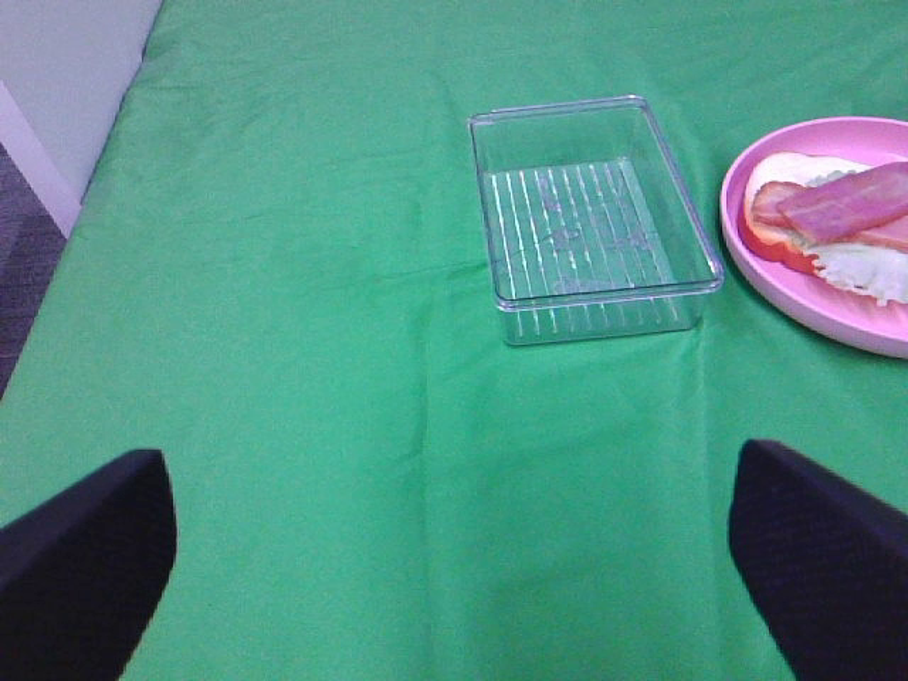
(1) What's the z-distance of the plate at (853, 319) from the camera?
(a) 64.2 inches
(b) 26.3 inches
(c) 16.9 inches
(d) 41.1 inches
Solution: (c) 16.9 inches
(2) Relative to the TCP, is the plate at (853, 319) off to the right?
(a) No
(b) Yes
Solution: (b) Yes
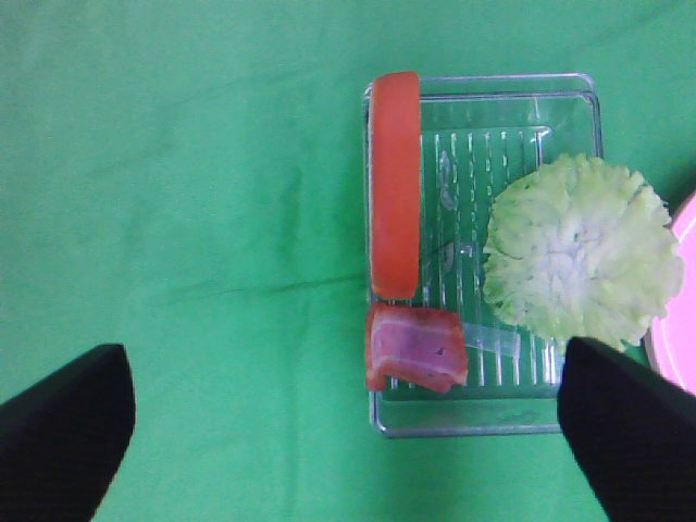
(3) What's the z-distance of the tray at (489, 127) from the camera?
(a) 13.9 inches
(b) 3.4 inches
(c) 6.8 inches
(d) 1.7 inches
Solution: (a) 13.9 inches
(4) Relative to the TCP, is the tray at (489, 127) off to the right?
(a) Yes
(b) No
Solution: (a) Yes
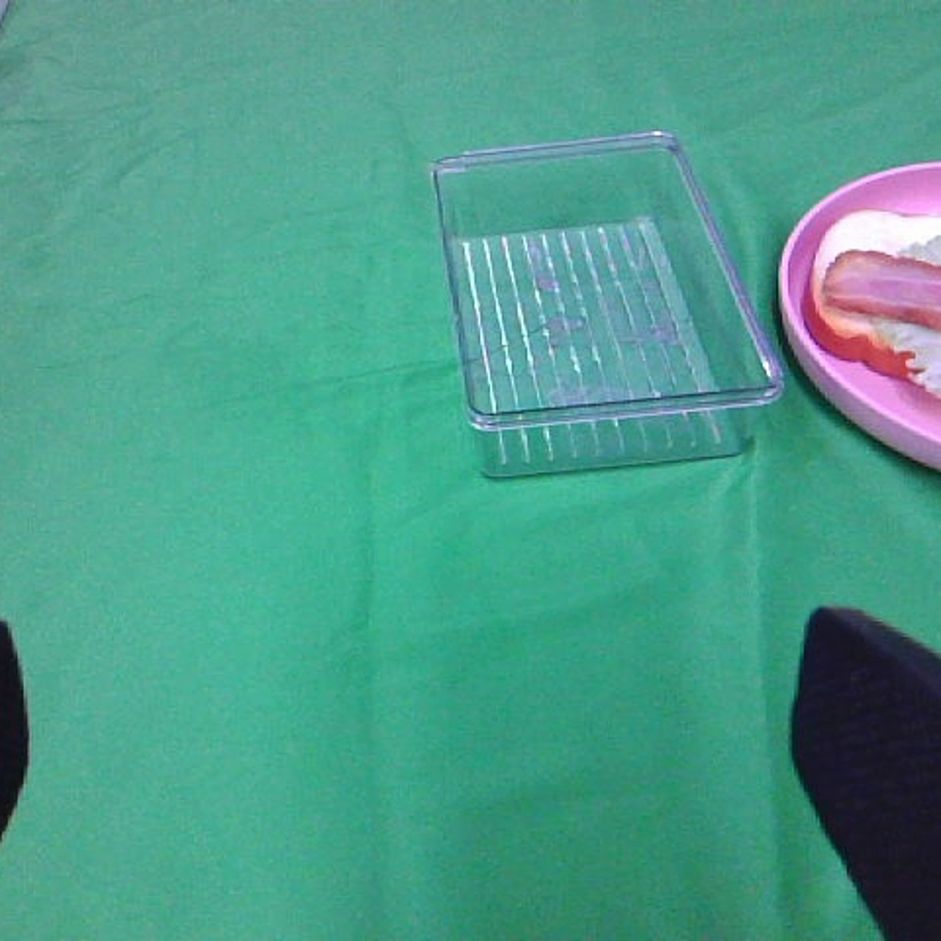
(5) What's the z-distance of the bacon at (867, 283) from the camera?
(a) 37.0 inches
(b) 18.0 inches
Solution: (b) 18.0 inches
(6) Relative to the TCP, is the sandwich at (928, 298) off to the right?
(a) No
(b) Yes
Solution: (b) Yes
